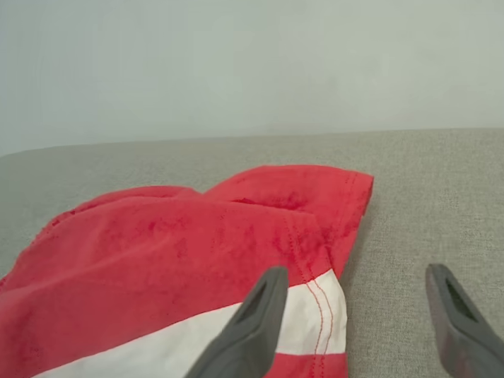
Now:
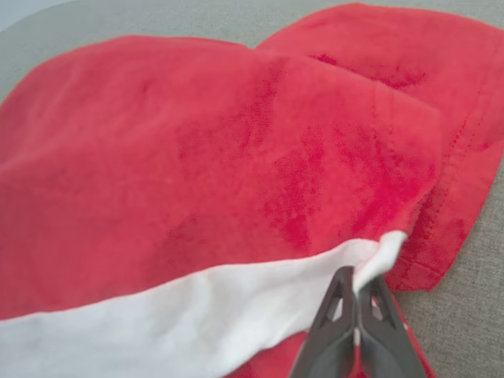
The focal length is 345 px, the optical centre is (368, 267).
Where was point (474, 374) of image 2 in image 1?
[352, 368]
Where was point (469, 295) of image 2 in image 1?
[346, 323]
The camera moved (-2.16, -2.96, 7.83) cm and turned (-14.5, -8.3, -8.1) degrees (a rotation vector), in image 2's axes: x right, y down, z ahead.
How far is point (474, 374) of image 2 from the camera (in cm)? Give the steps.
Match in image 1: (352, 368)
Lens distortion: small
Corrected for the turn = (352, 368) rotated by (14.5, 8.3, 8.1) degrees = (394, 279)
Disparity in y = 279 - 374 = -95 px
Pixels from centre = 279 - 267 = 12 px
Depth = (focal length × move down - pixels from centre × move ahead) / disparity = (345 × (-2.96) - 12 × 7.83) / (-95) = (-1021.2 - 93.96) / (-95) = -1115.16 / (-95) = 11.7 cm
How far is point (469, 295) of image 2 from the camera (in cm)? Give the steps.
Match in image 1: (346, 323)
Lens distortion: small
Corrected for the turn = (346, 323) rotated by (14.5, 8.3, 8.1) degrees = (395, 235)
Disparity in x = 395 - 469 = -74 px
Pixels from centre = 395 - 368 = 27 px
Depth = (focal length × move right - pixels from centre × move ahead) / disparity = (345 × (-2.16) - 27 × 7.83) / (-74) = (-745.2 - 211.41) / (-74) = -956.61 / (-74) = 12.9 cm
